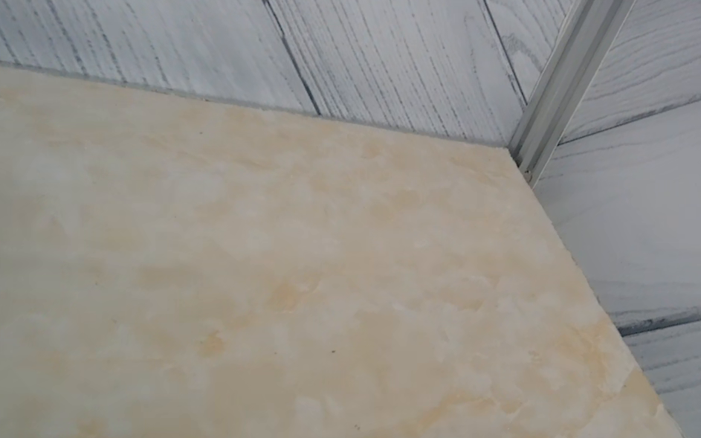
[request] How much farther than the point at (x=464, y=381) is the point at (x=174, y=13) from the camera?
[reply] 0.124 metres.
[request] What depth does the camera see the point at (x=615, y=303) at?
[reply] 0.395 metres.
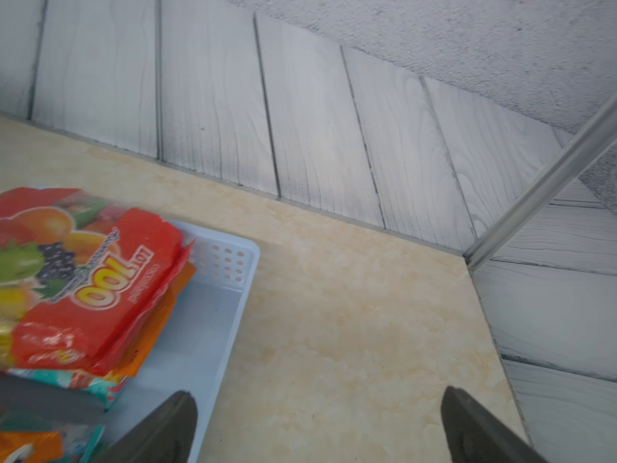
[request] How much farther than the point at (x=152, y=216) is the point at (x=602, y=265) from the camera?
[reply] 0.084 metres.
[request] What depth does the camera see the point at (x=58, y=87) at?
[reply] 0.475 metres.
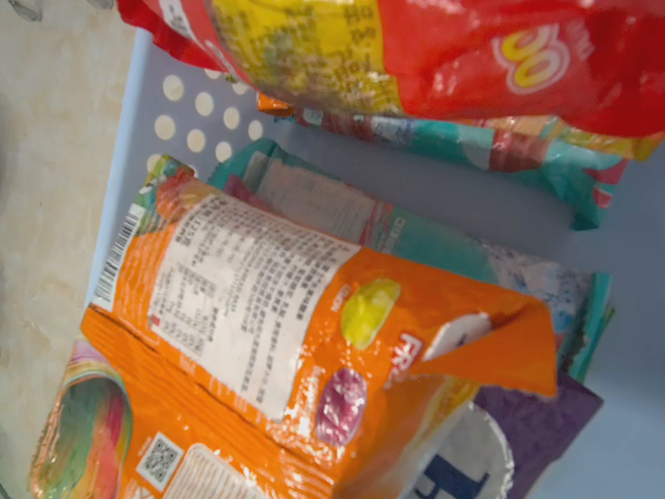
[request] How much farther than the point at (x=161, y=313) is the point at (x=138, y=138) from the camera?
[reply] 0.045 metres.
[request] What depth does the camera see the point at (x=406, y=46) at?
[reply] 0.082 metres.
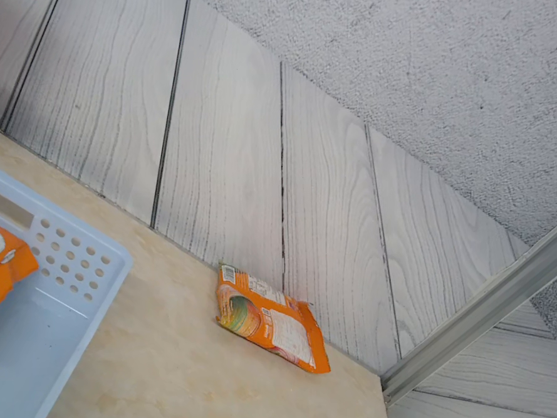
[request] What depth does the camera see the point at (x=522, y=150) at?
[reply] 0.572 metres.
